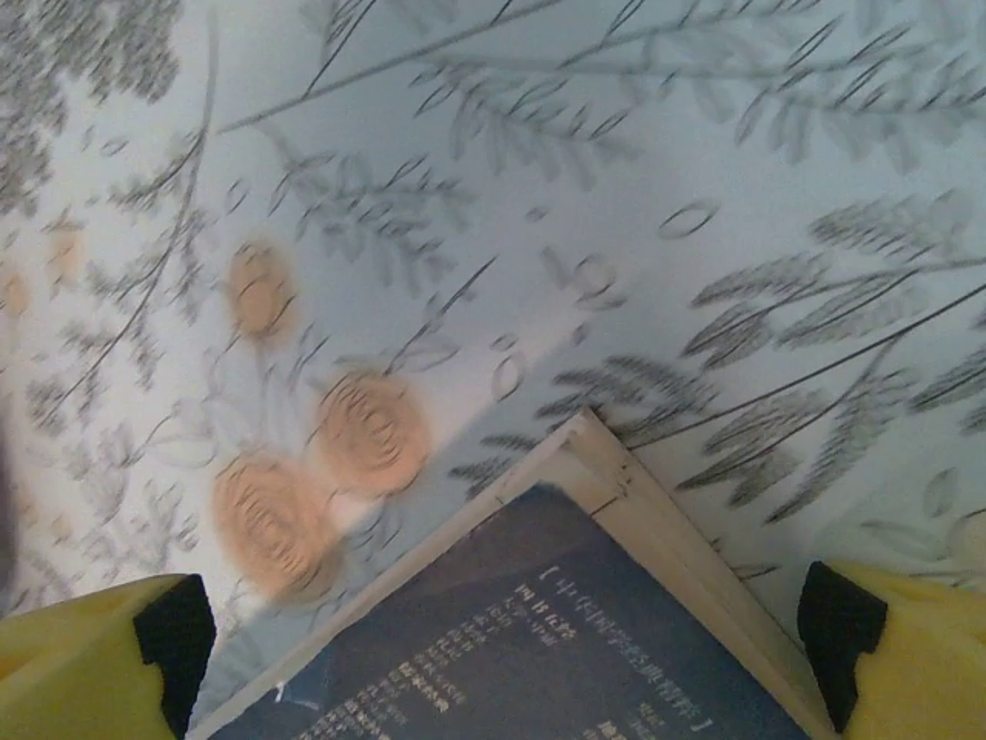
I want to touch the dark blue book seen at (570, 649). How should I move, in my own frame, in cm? 1.0 centimeters right, 0.7 centimeters down, 0.4 centimeters back.
